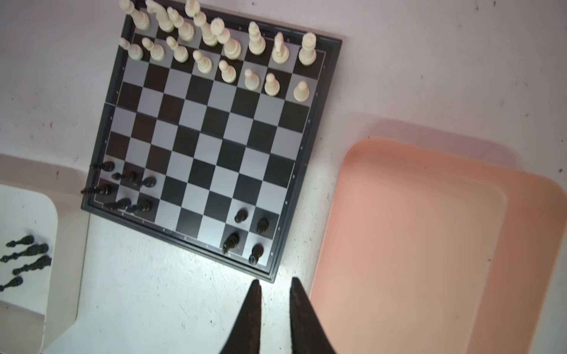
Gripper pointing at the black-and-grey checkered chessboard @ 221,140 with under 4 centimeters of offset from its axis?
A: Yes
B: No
B

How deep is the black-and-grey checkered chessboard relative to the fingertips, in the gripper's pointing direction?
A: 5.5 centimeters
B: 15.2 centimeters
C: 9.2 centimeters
B

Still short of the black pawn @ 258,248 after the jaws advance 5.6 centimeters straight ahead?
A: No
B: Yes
B

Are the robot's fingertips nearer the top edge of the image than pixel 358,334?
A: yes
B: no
A

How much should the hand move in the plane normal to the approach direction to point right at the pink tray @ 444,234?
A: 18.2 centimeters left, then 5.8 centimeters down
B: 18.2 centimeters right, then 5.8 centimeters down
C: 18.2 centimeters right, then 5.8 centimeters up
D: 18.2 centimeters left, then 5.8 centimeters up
B

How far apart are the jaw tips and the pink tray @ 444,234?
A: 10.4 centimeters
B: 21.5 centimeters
B

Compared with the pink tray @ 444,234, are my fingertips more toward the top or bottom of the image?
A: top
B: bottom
B

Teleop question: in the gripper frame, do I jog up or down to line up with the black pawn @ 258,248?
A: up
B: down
B

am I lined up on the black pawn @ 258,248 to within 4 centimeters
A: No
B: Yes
A

